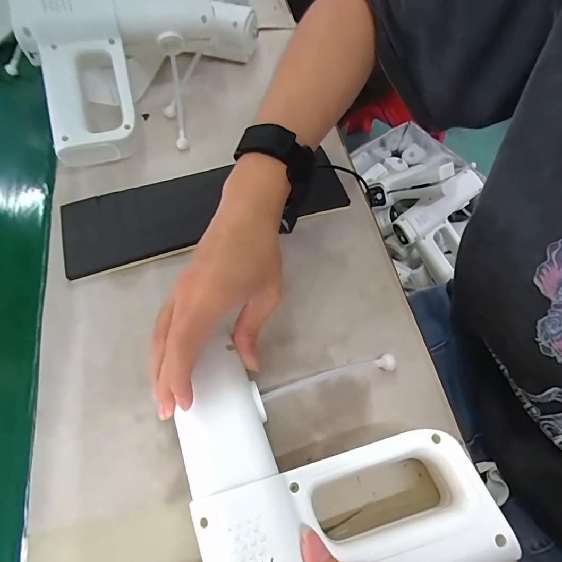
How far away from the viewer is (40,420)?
314 mm

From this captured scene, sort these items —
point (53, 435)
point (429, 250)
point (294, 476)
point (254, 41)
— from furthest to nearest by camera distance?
point (429, 250) > point (254, 41) > point (53, 435) > point (294, 476)

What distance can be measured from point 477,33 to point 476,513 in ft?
1.081

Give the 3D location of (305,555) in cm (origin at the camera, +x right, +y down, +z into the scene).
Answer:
(1.4, 16.1, 22.1)

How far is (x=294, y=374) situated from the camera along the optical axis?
333mm

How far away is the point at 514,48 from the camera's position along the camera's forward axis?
11.10 inches

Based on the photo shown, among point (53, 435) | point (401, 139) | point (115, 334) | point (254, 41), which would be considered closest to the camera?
point (53, 435)

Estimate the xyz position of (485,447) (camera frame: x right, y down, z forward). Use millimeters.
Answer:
(235, 191, 435)

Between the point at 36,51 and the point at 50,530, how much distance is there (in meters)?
0.451

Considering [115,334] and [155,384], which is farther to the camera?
[115,334]

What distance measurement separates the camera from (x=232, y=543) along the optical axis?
0.738 feet

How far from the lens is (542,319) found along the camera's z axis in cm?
32.5

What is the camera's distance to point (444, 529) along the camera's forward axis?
23.1 centimetres

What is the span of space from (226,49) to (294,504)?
0.519m

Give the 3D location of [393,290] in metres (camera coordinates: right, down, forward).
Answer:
(0.110, 0.009, 0.372)

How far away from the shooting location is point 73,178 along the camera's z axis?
17.13 inches

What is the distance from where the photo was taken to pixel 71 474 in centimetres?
29.6

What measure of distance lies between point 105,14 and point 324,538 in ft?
1.721

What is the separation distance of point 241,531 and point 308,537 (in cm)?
4.0

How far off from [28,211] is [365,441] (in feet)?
5.841

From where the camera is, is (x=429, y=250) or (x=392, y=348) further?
(x=429, y=250)

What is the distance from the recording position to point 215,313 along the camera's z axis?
253 mm
